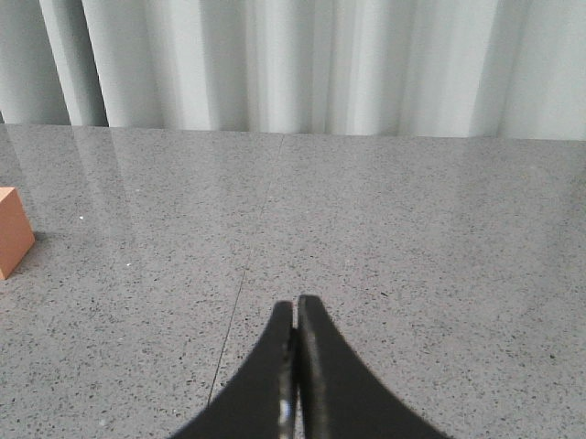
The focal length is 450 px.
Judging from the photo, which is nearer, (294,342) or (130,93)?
(294,342)

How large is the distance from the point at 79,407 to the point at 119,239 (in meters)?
0.192

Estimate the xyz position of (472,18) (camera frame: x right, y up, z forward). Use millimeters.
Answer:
(241, 252, 603)

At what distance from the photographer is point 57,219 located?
1.603ft

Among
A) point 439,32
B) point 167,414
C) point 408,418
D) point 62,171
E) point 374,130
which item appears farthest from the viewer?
point 374,130

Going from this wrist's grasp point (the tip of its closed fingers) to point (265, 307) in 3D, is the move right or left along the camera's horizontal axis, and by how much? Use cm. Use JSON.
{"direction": "left", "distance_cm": 2.3}

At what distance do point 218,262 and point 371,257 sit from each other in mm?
144

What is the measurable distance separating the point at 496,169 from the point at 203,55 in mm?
425

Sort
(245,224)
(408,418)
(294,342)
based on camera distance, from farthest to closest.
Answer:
(245,224), (294,342), (408,418)

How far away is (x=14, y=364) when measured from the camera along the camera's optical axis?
32.3cm

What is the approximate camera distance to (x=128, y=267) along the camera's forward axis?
0.416m

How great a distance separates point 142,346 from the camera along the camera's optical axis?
0.336 m

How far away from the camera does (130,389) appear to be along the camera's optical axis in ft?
0.999

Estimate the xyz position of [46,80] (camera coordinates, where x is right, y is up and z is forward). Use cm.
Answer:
(-38.4, 20.2, 71.6)

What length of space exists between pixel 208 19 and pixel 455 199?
401 mm

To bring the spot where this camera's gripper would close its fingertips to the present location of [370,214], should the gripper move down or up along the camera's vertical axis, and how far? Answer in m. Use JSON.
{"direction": "up", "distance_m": 0.026}

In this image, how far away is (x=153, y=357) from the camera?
328 mm

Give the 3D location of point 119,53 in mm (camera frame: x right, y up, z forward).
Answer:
(-249, 227, 664)

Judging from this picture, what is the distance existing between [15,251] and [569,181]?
615 mm

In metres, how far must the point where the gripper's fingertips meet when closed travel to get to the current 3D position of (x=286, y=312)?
0.015

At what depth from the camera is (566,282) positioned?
39.8 cm

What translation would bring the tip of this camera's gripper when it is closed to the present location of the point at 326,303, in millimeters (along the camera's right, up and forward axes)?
(27, -46, 257)

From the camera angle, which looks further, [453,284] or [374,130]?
[374,130]

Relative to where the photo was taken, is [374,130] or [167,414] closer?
[167,414]

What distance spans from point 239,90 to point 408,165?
0.933 feet

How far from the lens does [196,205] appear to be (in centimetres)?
51.1

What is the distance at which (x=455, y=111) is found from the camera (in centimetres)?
67.0
